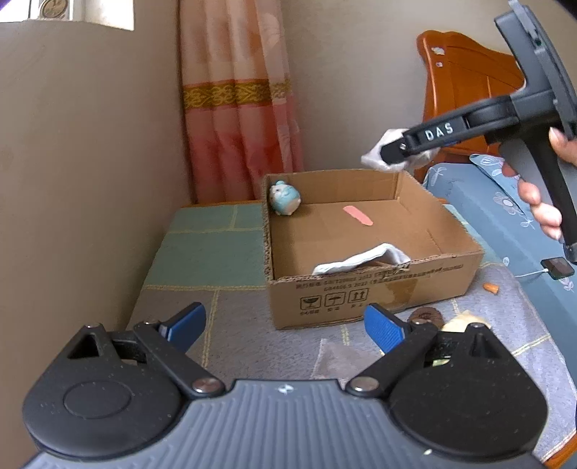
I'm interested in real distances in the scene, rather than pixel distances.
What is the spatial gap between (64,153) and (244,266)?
0.271 m

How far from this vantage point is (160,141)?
47.9cm

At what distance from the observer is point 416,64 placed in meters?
0.901

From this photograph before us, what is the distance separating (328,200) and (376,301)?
24.5 cm

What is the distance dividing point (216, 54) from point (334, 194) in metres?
0.472

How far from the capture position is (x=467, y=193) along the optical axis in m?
0.791

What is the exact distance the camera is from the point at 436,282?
26.5cm

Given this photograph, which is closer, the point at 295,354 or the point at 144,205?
the point at 295,354

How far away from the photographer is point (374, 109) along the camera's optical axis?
40.98 inches

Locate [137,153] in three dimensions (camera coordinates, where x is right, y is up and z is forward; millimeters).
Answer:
(-243, 146, 375)

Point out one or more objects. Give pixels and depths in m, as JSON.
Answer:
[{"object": "open brown cardboard box", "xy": [379, 289], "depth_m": 0.257}]

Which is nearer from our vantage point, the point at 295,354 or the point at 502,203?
the point at 295,354

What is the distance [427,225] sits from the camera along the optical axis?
1.256 ft

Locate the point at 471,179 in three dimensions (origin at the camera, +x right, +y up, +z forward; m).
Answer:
(0.754, 0.256, 0.879)

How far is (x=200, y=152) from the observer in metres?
0.668

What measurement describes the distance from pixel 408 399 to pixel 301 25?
117.1 cm

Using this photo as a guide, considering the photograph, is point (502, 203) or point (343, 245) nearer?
point (343, 245)

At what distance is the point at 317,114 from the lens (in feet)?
3.415
